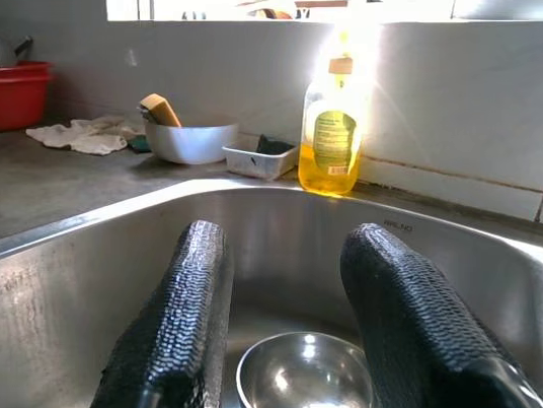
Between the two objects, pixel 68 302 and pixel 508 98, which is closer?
pixel 68 302

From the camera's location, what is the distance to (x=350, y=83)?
43.0 cm

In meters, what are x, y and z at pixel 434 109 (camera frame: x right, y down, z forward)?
(0.171, -0.100, 0.440)

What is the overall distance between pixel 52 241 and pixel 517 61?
44.1cm

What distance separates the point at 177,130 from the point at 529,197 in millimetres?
385

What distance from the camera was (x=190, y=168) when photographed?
20.46 inches

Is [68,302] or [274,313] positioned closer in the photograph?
[68,302]

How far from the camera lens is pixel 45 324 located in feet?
1.056

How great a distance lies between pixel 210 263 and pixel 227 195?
0.380 metres

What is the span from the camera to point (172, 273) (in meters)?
0.075

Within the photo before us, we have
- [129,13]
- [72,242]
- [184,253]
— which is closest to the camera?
[184,253]

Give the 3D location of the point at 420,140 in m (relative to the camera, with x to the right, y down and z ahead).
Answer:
(0.163, -0.069, 0.456)

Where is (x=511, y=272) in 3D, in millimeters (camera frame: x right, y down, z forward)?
(212, 61, 373)

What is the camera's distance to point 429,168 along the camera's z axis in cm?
45.9

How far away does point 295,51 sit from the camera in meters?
0.508

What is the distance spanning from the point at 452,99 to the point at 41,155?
20.31 inches

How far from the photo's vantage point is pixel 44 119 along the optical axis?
79.5 centimetres

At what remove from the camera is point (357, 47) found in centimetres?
46.1

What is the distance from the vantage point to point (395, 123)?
18.34 inches

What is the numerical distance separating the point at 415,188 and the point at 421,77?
12.0cm

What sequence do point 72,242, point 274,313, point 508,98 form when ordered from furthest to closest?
point 274,313 > point 508,98 > point 72,242

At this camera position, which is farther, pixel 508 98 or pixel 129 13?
pixel 129 13

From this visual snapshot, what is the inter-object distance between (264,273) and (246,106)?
0.236m
